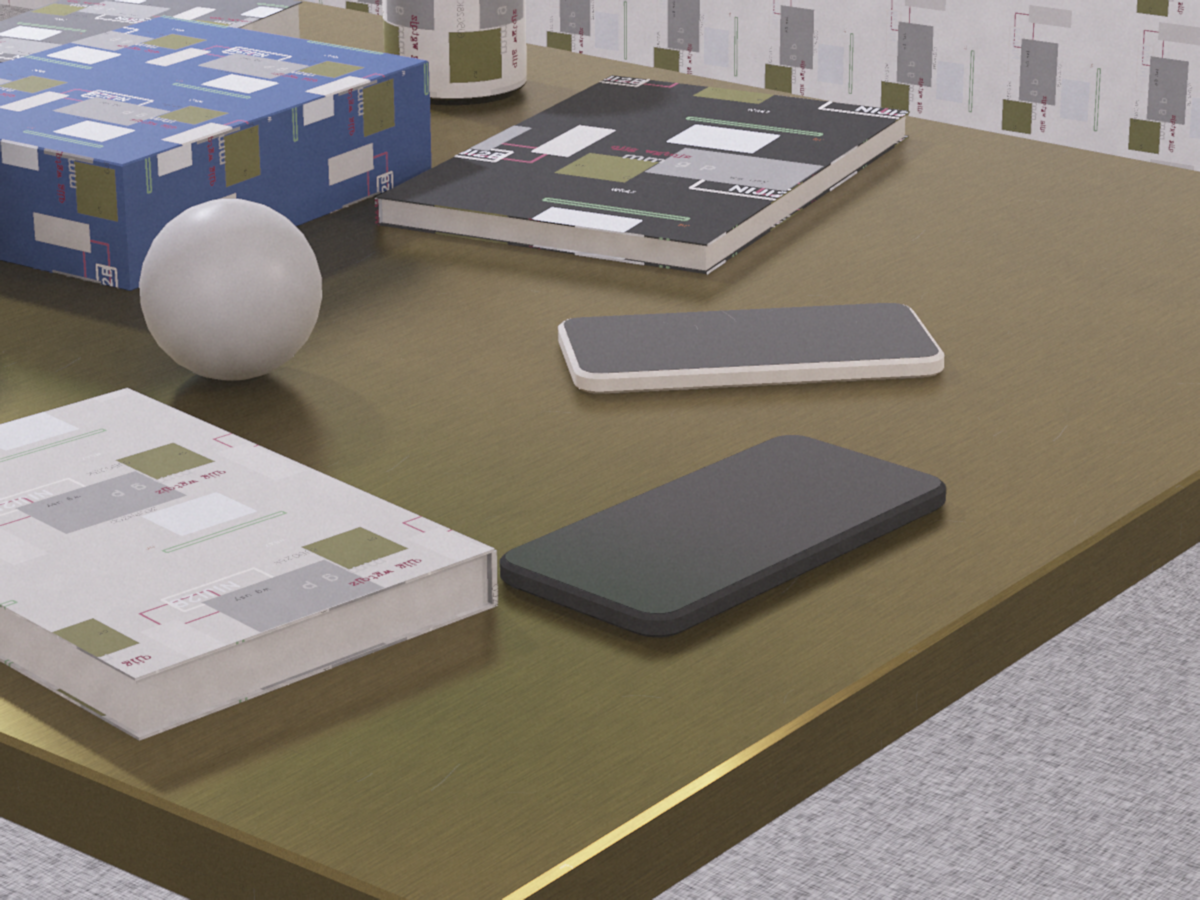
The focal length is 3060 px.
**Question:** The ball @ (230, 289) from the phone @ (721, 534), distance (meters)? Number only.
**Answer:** 0.23

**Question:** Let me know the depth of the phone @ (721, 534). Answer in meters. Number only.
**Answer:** 1.03

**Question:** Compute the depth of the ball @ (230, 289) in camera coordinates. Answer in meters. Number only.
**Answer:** 1.15

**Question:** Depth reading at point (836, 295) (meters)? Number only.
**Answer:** 1.29

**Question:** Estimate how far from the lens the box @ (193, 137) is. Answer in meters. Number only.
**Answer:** 1.31

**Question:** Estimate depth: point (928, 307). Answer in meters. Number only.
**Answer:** 1.27

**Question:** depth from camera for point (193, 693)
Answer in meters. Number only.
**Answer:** 0.92

